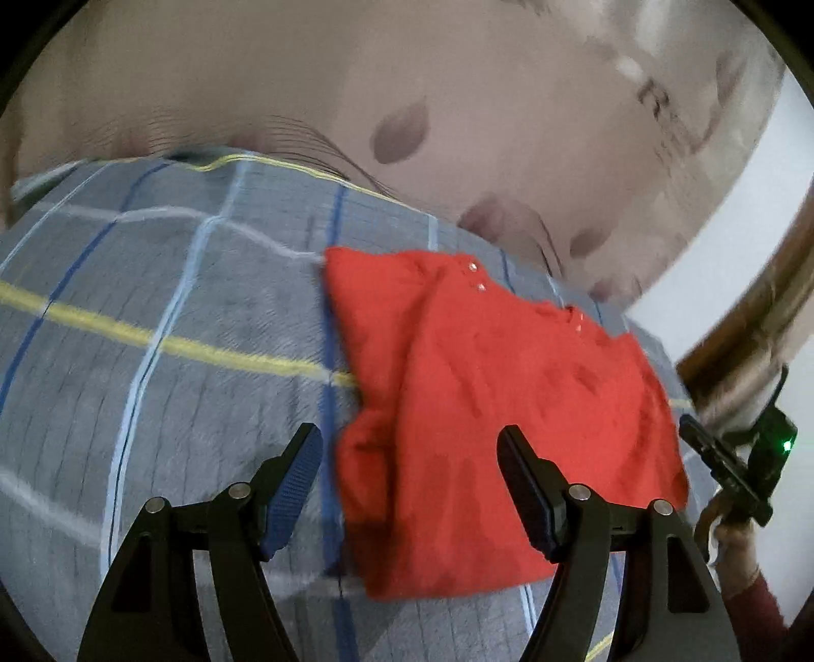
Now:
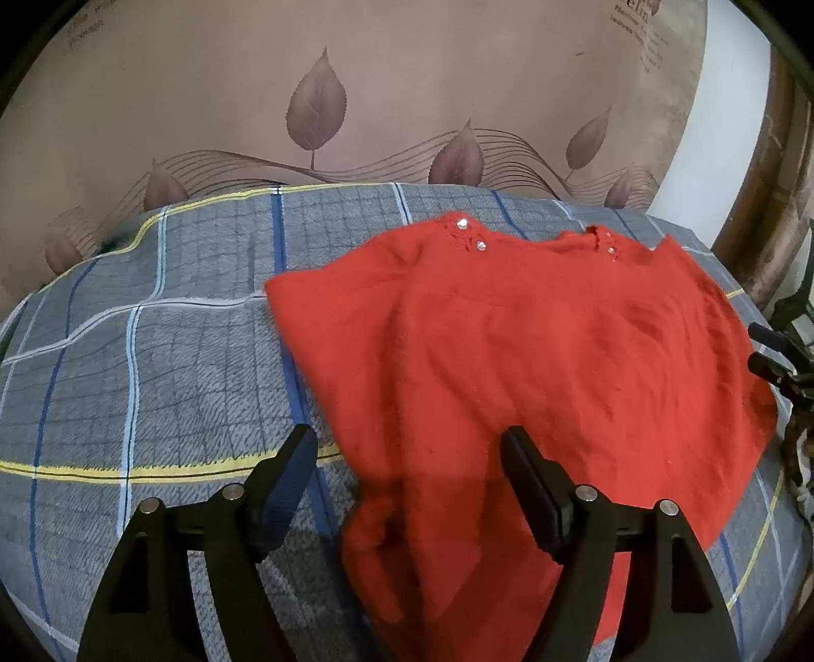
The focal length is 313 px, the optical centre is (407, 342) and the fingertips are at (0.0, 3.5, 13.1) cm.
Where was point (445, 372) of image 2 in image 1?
[440, 362]
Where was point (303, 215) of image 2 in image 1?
[358, 211]
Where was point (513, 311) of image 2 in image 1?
[495, 341]
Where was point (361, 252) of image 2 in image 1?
[396, 257]
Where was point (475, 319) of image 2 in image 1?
[468, 336]
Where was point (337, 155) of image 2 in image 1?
[398, 175]
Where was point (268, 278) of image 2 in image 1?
[321, 246]
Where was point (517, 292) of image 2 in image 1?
[501, 329]
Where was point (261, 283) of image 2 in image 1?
[315, 248]
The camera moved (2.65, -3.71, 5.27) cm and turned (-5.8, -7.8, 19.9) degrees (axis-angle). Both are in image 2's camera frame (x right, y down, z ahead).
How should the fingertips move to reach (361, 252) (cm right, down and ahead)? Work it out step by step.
Same point in image 1: (396, 257)
Lens distortion: small
With the camera's turn undone = (396, 257) rotated by (5.8, 7.8, -19.9) degrees = (403, 224)
Parallax in x = 403 - 361 = 42 px
Pixels from centre = 403 - 407 = -4 px
Depth = (focal length · move right - pixels from centre · move ahead) / parallax = (313 · 2.65 - (-4) · 5.27) / 42 = (829.45 - (-21.08)) / 42 = 850.53 / 42 = 20.3 cm
Right of the camera ≈ -3.1 cm
Down from the camera ≈ -6.1 cm
Offset = (right, down, depth) - fingertips = (-3.1, -6.1, 20.3) - (0.0, 3.5, 13.1) = (-3.1, -9.6, 7.2) cm
Between the fingers? no
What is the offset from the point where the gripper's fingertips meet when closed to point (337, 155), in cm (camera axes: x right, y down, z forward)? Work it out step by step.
Same point in image 1: (398, 175)
Lens distortion: too large to triangulate
Estimated depth ≈ 24.3 cm
Right of the camera ≈ -6.4 cm
Down from the camera ≈ -17.1 cm
Offset = (right, down, depth) - fingertips = (-6.4, -17.1, 24.3) - (0.0, 3.5, 13.1) = (-6.4, -20.6, 11.2) cm
Between the fingers? no
